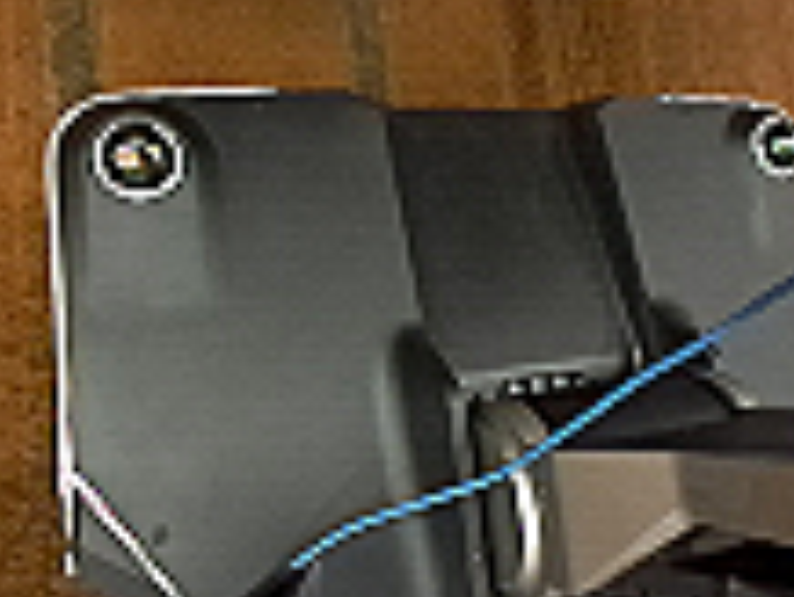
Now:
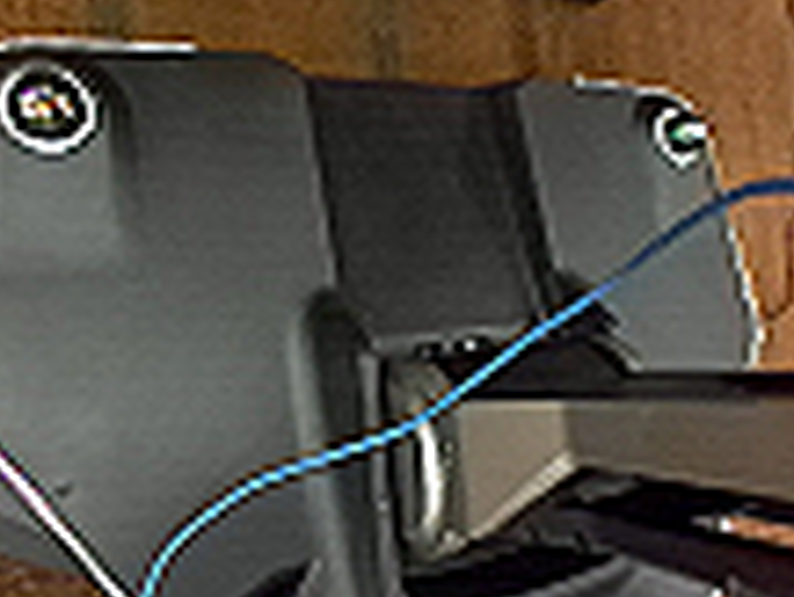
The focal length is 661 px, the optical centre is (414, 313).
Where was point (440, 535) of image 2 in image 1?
[540, 589]
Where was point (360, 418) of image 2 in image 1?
[449, 460]
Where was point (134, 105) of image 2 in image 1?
[220, 150]
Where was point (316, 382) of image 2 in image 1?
[404, 423]
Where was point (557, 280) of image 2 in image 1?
[651, 310]
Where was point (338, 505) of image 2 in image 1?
[432, 555]
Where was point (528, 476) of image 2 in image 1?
[636, 534]
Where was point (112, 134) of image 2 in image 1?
[200, 180]
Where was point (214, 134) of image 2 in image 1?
[298, 174]
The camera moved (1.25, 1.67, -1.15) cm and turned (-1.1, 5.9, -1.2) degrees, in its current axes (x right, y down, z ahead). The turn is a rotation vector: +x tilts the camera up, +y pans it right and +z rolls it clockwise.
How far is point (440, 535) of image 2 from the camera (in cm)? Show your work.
Same point in image 1: (540, 589)
Lens distortion: small
Without the rotation = (540, 589) rotated by (1.1, -5.9, 1.2) degrees = (464, 572)
Parallax in y = 572 − 535 = 37 px
Pixels from centre = 572 − 313 = 259 px
Depth = (focal length × move down − pixels from centre × move ahead) ÷ parallax = (661 × 1.67 − 259 × (-1.15)) ÷ 37 = (1103.87 − (-297.85)) ÷ 37 = 1401.72 ÷ 37 = 37.9 cm
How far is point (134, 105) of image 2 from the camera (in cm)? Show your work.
Same point in image 1: (220, 150)
Lens distortion: small
Without the rotation = (220, 150) rotated by (1.1, -5.9, 1.2) degrees = (146, 125)
Parallax in y = 125 − 105 = 20 px
Pixels from centre = 125 − 313 = -188 px
Depth = (focal length × move down − pixels from centre × move ahead) ÷ parallax = (661 × 1.67 − (-188) × (-1.15)) ÷ 20 = (1103.87 − 216.2) ÷ 20 = 887.67 ÷ 20 = 44.4 cm
